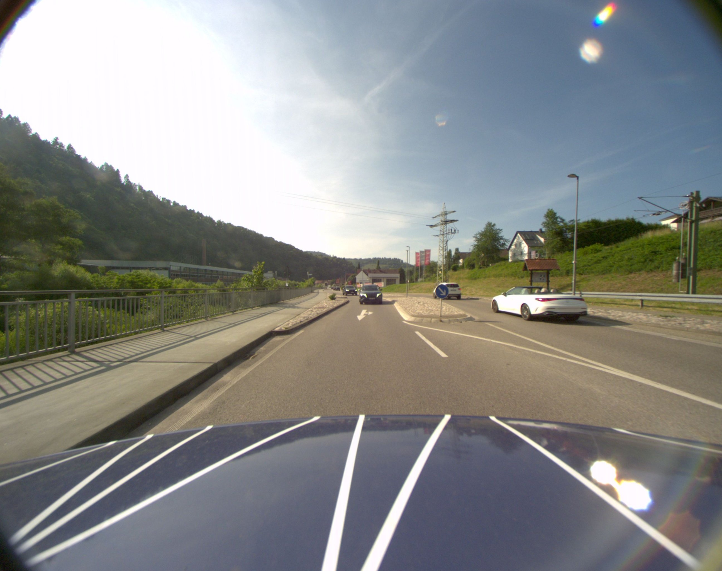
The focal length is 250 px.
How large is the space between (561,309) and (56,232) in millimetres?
87908

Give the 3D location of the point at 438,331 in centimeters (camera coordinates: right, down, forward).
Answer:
(261, 146, 869)

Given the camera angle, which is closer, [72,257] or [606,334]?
[606,334]

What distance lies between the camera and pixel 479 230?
3097 inches

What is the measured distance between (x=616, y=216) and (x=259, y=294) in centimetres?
6916

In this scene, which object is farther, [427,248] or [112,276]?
[427,248]

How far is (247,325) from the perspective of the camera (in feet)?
31.4

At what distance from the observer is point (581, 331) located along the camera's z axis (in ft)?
26.6

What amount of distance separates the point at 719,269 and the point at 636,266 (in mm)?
6826

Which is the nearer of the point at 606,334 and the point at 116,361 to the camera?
the point at 116,361

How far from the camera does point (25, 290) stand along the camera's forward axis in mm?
29760

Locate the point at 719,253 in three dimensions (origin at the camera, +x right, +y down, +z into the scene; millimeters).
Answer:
(30162, -2945, 21423)

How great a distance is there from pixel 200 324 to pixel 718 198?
9289 cm

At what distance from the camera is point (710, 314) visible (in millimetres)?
10119

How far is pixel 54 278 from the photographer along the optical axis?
1274 inches

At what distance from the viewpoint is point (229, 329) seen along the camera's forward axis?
28.3 ft

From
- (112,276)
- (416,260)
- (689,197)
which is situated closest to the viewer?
(689,197)

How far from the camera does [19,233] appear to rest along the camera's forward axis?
5064 centimetres

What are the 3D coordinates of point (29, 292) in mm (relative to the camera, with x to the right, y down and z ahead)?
(-38221, 508, 29148)

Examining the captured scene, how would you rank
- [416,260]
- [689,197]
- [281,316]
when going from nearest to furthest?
[281,316], [689,197], [416,260]

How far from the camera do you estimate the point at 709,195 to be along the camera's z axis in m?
53.7

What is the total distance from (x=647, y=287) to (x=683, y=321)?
2154 cm

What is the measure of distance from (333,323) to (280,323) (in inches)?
91.3
